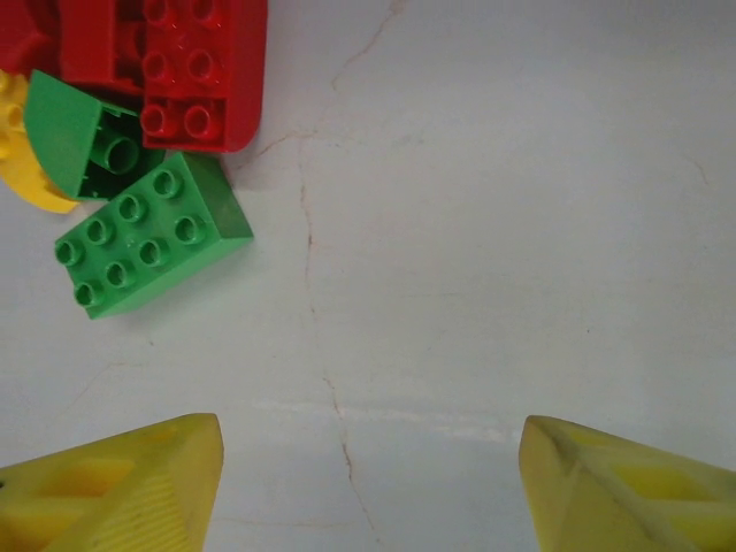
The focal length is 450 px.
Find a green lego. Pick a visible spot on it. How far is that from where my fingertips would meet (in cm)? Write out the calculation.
Where the fingertips would meet: at (372, 437), depth ≈ 9.4 cm
Green lego: at (85, 138), depth ≈ 13.5 cm
Ahead = object depth - fingertip depth = 13.5 - 9.4 = 4.1 cm
Right of the fingertips ≈ -8.6 cm
Down from the fingertips ≈ -7.5 cm
Total distance = sqrt(ahead^2 + right^2 + down^2) = sqrt(4.1^2 + (-8.6)^2 + (-7.5)^2) = 12.1 cm
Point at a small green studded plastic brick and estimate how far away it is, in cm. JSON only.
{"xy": [177, 221], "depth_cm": 13.8}
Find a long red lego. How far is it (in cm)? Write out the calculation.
Location: (205, 48)
Edges: (142, 73), (262, 76)
Apparent size = sqrt((262 - 142)^2 + (76 - 73)^2) = 120 px
Real size ≈ 3.5 cm
Depth = focal length * real size / apparent size = 450 * 3.5 / 120 = 13.1 cm
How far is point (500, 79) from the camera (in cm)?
12.8
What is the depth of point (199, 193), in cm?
13.9
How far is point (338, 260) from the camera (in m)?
0.149
